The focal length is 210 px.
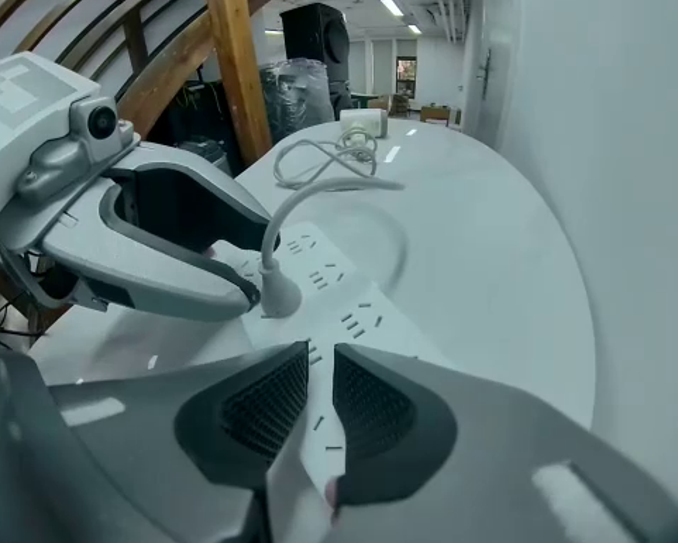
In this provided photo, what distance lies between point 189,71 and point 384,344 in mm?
1327

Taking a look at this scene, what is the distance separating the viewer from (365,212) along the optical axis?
0.255 meters

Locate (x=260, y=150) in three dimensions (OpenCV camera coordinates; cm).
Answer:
(-46.8, -71.3, 108.7)

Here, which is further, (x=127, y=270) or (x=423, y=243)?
(x=423, y=243)

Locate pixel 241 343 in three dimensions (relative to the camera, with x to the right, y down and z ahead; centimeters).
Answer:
(-7.1, 5.5, 14.8)

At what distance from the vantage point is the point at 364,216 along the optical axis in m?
0.249

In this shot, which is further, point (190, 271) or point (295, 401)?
point (295, 401)

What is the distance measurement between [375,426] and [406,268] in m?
0.140

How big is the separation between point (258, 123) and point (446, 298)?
51.28 inches

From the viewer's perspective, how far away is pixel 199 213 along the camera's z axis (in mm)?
114

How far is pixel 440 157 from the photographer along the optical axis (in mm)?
367

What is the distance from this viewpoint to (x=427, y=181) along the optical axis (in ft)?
0.989

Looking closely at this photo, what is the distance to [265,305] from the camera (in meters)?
0.134

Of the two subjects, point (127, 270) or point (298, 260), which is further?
point (298, 260)

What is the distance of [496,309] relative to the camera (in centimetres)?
15.9

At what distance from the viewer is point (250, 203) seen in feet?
0.383

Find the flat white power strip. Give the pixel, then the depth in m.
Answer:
[339,270], 0.159 m
